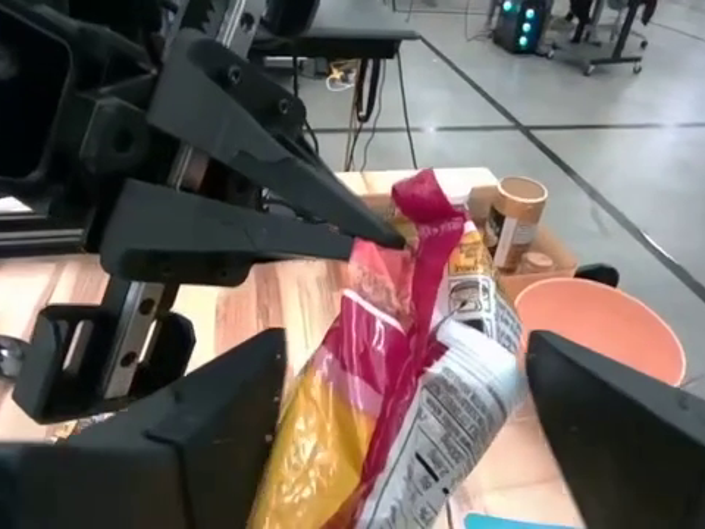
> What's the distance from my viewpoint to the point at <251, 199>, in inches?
6.7 in.
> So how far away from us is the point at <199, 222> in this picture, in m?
0.137 m.
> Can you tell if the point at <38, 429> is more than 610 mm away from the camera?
No.
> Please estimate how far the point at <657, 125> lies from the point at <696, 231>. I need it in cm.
136.8 cm.
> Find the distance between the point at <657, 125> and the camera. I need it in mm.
3289 mm.
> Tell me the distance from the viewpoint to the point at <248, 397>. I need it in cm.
8.2 cm.
